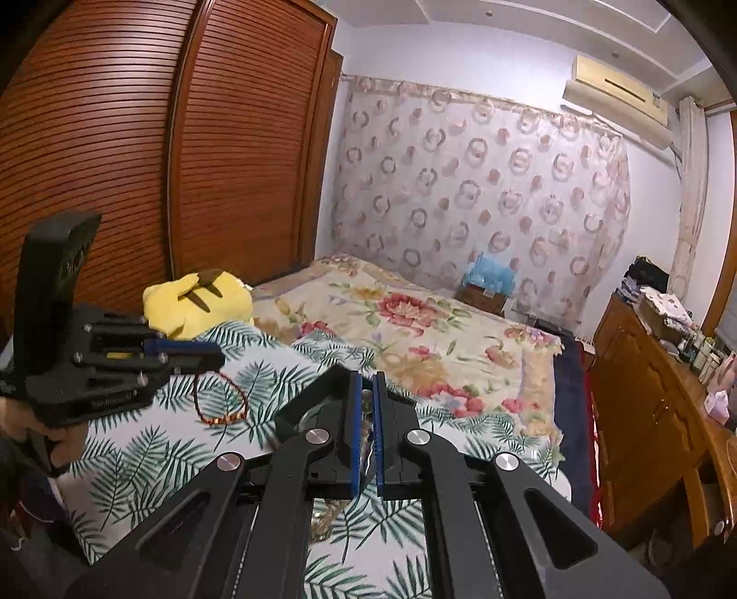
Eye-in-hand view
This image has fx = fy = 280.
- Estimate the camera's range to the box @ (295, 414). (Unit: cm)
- The camera is 33.6 centimetres from the box @ (295, 414).
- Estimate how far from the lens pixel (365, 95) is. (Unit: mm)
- The depth is 1792 millimetres.
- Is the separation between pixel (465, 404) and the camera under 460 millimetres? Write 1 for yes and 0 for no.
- 0
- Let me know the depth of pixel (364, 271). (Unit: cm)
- Looks like 150.5 centimetres.
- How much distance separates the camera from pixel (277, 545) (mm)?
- 41 millimetres, roughly.
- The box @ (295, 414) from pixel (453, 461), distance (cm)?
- ~30.6 centimetres
